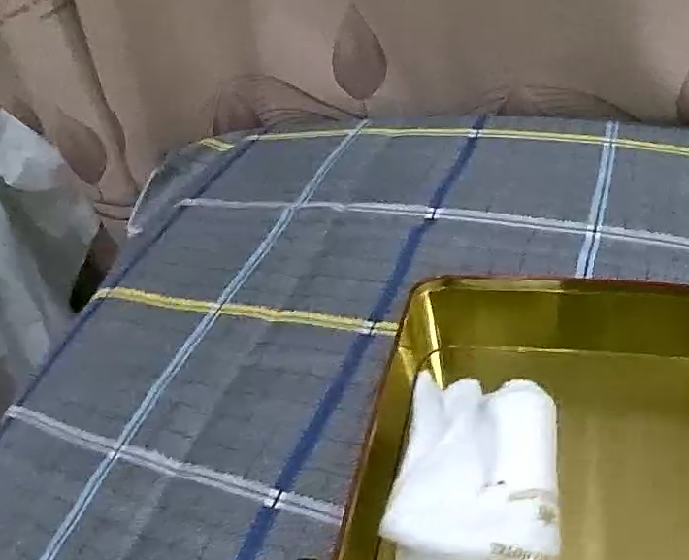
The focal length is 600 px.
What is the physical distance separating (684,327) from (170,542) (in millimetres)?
254

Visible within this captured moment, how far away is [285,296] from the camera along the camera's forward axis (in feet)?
1.164

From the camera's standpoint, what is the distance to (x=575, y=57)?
15.96 inches

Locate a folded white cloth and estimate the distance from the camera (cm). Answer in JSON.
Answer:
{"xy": [483, 489], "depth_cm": 19.6}

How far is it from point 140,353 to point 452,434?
0.706ft

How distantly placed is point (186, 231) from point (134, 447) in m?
0.198

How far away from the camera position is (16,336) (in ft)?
2.371

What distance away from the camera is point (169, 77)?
1.685ft

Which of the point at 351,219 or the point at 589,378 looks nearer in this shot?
the point at 589,378

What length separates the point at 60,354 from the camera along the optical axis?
0.368 m

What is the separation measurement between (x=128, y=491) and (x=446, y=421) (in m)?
0.164

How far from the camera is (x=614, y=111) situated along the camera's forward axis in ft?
1.371

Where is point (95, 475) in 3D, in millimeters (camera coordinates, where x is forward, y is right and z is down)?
(282, -133, 95)

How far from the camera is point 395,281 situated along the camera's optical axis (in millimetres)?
341

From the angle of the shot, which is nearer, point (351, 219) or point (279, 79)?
point (351, 219)

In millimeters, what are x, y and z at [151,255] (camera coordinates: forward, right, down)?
(431, -143, -22)

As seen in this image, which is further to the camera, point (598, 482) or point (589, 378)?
point (589, 378)

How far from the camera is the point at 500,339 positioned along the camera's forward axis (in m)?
0.276
